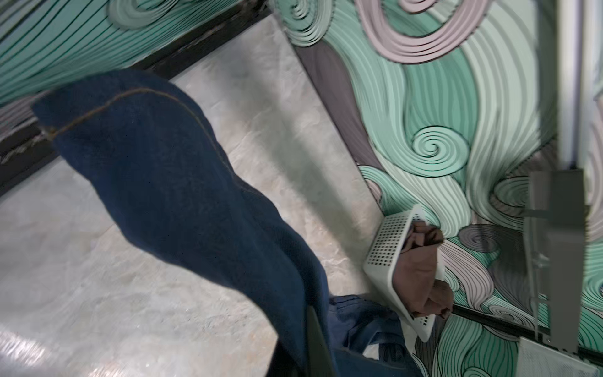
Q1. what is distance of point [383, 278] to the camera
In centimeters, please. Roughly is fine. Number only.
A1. 53

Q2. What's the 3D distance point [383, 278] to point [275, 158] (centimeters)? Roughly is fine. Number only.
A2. 38

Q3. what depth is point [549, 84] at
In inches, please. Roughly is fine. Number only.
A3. 12

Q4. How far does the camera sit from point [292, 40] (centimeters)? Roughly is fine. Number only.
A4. 47

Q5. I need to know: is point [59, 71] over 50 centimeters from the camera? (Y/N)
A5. N

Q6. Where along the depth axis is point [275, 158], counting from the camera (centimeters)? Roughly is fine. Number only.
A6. 43

